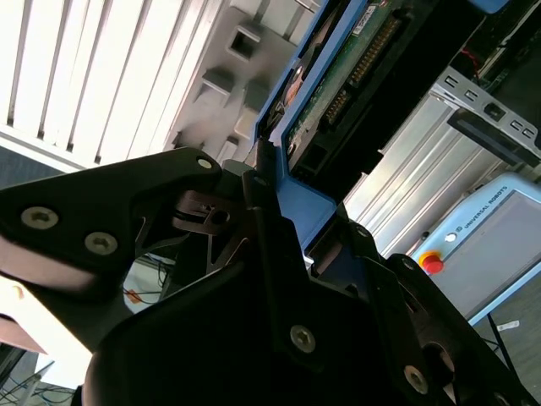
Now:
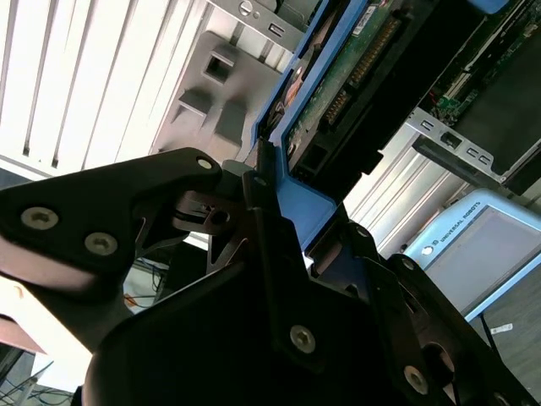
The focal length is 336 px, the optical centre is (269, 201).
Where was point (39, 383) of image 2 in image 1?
[42, 380]
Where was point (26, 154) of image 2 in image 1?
[41, 137]
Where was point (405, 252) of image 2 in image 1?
[426, 240]
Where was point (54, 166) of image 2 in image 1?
[69, 150]
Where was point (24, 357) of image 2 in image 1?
[27, 354]
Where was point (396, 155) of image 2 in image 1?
[422, 135]
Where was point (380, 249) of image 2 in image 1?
[400, 237]
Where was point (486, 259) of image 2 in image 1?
[509, 247]
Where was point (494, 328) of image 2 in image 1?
[500, 325]
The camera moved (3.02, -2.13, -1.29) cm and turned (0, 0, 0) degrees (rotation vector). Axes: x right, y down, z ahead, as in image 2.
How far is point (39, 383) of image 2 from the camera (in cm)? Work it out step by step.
Match in image 1: (42, 380)
Lens distortion: small
With the camera's turn undone = (42, 380) rotated by (0, 0, 0) degrees = (42, 380)
Disparity in x = 42 − 39 = 3 px, too small to triangulate
Depth by eye ≈ 187.6 cm
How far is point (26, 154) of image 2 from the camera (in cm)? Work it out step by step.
Match in image 1: (41, 137)
Lens distortion: small
With the camera's turn undone = (41, 137) rotated by (0, 0, 0) degrees = (41, 137)
Disparity in y = 137 − 154 = -17 px
Pixels from centre = 137 − 201 = -64 px
Depth = (focal length × move down − pixels from centre × move ahead) ÷ disparity = (336 × (-2.13) − (-64) × (-1.29)) ÷ (-17) = (-715.68 − 82.56) ÷ (-17) = -798.24 ÷ (-17) = 47.0 cm
